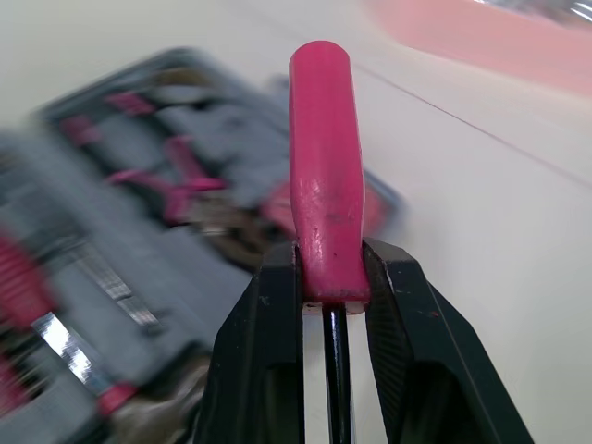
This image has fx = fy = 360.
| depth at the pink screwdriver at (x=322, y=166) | 3.7 inches. |
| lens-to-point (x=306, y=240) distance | 3.6 inches. |
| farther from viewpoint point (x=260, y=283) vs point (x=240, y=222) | Point (x=240, y=222). |
